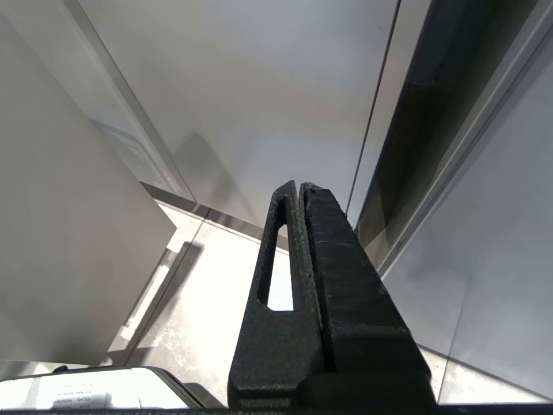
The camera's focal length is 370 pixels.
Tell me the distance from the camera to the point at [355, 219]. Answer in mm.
roughly 561 millimetres
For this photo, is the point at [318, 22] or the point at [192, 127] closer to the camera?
the point at [318, 22]
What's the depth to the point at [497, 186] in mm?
roughly 231 millimetres
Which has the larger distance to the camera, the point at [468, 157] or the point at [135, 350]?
the point at [135, 350]
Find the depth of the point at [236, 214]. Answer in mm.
roughly 731 millimetres
